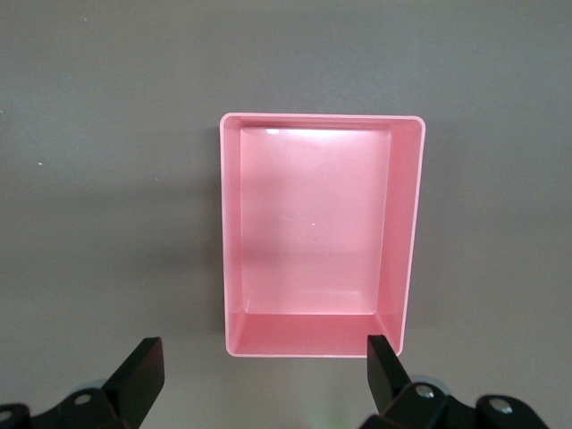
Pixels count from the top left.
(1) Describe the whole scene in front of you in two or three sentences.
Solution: An empty, pink rectangular container with rounded corners sits on a smooth, plain grey surface. Two black gripper fingers reach in from the bottom edge of the view, and the right one overlaps the container's lower corner. Soft shadows and faint reflections show on the surface.
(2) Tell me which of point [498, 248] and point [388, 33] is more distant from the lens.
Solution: point [498, 248]
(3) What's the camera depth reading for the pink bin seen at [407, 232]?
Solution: 44.5 cm
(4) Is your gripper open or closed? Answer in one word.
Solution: Open
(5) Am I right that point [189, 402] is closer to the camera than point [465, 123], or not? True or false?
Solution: false
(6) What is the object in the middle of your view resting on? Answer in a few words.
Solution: A smooth grey surface
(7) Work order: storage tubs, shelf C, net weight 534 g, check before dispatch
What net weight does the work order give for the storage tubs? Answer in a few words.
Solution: 534 g
